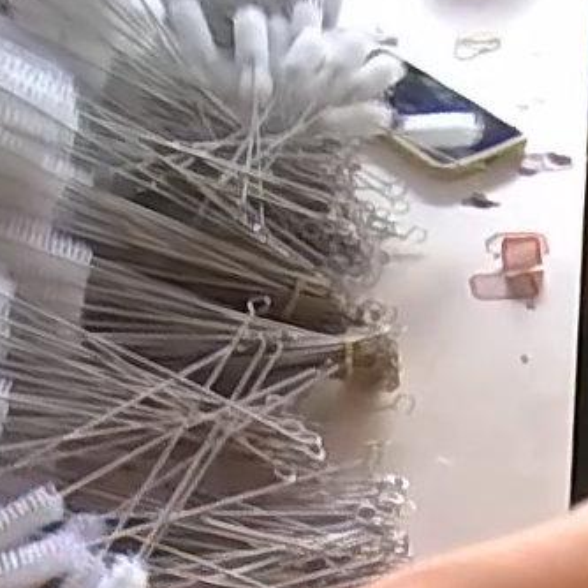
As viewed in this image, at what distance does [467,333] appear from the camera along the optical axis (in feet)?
1.799

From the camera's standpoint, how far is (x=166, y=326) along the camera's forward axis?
485 mm

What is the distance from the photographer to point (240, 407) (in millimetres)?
455

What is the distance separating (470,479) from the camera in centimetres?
45.9

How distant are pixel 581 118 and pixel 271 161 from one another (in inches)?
10.28

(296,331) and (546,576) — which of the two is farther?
(296,331)

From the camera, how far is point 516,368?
531 millimetres

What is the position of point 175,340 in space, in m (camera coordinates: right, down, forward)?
(-0.055, 0.022, 0.480)

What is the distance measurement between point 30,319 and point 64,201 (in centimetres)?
7.0

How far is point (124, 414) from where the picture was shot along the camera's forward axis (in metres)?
0.434

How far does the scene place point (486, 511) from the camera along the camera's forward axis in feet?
1.457

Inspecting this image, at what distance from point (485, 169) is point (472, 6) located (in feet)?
0.839

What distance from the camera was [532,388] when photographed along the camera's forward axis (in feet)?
1.702

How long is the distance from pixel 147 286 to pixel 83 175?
2.35 inches

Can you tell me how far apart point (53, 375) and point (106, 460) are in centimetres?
4.3

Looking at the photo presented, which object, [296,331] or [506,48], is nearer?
[296,331]

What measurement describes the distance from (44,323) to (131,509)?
91mm

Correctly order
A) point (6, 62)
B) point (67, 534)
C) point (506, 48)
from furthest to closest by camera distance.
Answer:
point (506, 48), point (6, 62), point (67, 534)

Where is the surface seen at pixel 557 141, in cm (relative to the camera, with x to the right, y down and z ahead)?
(17.5, -10.0, 69.7)

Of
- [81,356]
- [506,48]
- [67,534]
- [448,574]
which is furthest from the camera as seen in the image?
[506,48]

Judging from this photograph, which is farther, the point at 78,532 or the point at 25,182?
the point at 25,182

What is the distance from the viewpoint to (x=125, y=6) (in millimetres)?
579

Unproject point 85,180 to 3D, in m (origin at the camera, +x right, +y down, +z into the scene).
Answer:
(-0.098, -0.053, 0.495)
